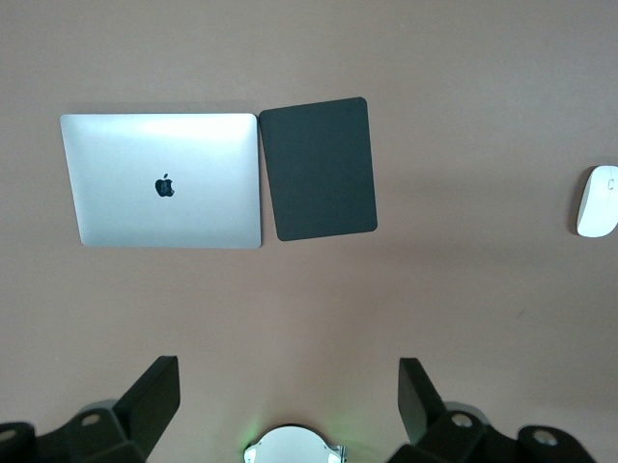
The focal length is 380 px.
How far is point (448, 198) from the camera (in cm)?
59.3
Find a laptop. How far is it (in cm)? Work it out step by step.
Pixel: (161, 180)
Endpoints: (70, 180), (258, 180)
Size in pixels = 258 − 70 = 188 px
Actual size ≈ 30.3 cm
Depth = focal length × actual size / size in pixels = 380 × 30.3 / 188 = 61.2 cm
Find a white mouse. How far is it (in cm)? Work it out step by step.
Pixel: (597, 219)
Endpoints: (597, 167), (597, 236)
Size in pixels = 236 − 167 = 69 px
Actual size ≈ 11.0 cm
Depth = focal length × actual size / size in pixels = 380 × 11.0 / 69 = 60.6 cm
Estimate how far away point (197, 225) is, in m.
0.608
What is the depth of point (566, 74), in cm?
54.1
